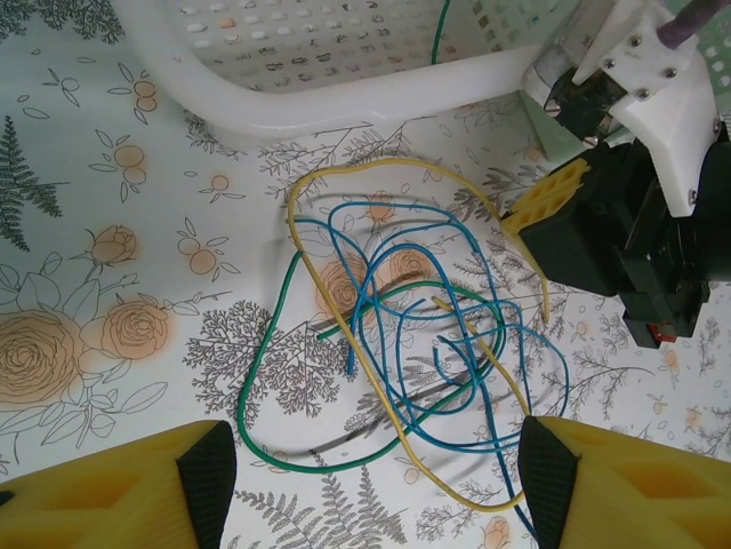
The three-part move needed to put the fingertips on the white basket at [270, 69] is 59 millimeters to the left, 67 millimeters up and 206 millimeters forward.
